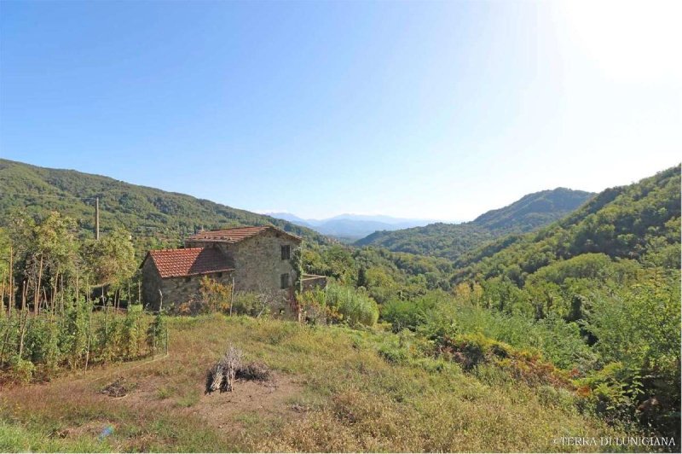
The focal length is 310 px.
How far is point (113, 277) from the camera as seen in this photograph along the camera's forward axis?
16.9 meters

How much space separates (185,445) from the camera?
15.5ft

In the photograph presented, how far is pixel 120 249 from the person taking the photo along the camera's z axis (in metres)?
17.8

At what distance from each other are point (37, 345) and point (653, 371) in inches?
492

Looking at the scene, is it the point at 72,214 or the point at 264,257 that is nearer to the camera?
the point at 264,257

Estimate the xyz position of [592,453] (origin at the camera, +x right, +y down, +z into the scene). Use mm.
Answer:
(3542, 3193, 4379)

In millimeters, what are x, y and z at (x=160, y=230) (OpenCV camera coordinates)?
(-36376, 774, 62625)

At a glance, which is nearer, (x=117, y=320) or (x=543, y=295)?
(x=117, y=320)

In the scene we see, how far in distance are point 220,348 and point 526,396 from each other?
8008 millimetres

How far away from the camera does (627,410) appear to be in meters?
5.35

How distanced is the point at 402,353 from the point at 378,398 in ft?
12.1

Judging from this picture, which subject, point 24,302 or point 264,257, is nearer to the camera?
point 24,302

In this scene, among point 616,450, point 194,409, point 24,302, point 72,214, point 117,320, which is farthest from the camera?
point 72,214

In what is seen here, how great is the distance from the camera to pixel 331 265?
169 ft

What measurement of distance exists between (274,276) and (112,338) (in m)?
10.7

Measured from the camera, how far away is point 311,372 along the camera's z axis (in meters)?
7.90

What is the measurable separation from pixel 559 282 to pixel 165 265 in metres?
51.9

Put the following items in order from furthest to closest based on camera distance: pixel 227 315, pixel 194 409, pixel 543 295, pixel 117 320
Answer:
pixel 543 295 → pixel 227 315 → pixel 117 320 → pixel 194 409

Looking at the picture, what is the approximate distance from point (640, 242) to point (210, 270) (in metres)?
57.1

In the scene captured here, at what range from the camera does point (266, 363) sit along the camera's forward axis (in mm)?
8406

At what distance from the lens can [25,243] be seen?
42.0 ft

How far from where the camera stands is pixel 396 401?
6.47m

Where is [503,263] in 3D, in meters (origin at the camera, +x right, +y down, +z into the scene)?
(38.49, 8.59, 73.56)
